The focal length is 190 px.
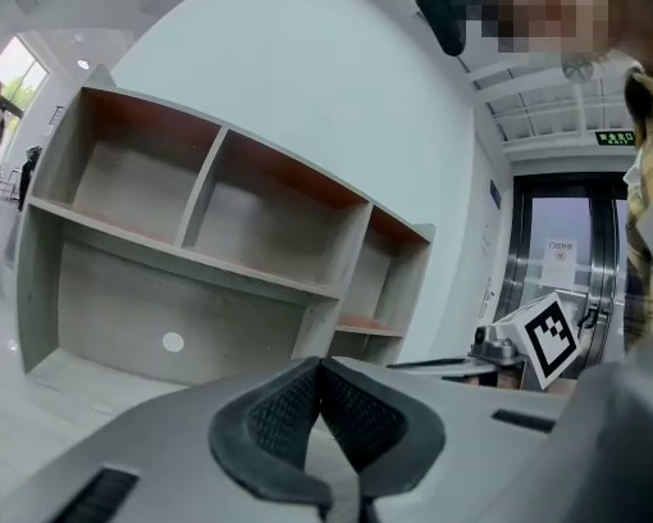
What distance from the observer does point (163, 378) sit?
13.27 inches

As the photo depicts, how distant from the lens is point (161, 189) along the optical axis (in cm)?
31.5

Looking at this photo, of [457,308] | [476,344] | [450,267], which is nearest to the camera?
[476,344]

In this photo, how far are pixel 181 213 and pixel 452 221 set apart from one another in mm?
1036

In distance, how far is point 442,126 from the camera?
0.75 meters

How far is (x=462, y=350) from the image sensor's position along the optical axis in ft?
4.02

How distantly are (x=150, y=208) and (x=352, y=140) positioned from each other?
54.6 cm

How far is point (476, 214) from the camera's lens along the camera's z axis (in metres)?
1.06

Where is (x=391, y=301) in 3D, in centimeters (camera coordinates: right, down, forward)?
(20.4, 12.7, 58.6)

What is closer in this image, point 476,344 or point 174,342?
point 476,344

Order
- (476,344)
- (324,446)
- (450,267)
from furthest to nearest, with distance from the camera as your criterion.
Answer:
(450,267) > (324,446) > (476,344)

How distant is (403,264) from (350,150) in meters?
0.38

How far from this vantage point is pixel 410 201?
662mm

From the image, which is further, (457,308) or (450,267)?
(457,308)

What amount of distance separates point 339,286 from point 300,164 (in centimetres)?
25.2

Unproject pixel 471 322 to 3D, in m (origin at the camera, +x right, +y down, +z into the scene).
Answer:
(1.094, 0.451, 1.224)

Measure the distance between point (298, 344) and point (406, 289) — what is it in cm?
34.8

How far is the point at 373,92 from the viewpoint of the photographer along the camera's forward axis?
1.756 feet

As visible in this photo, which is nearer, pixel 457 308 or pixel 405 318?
pixel 405 318

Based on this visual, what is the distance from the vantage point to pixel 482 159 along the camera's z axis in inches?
42.49

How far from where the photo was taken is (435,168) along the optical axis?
73.1cm

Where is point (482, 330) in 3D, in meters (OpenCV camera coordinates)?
(0.179, 0.078, 0.181)

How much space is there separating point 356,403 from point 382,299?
1.891 ft
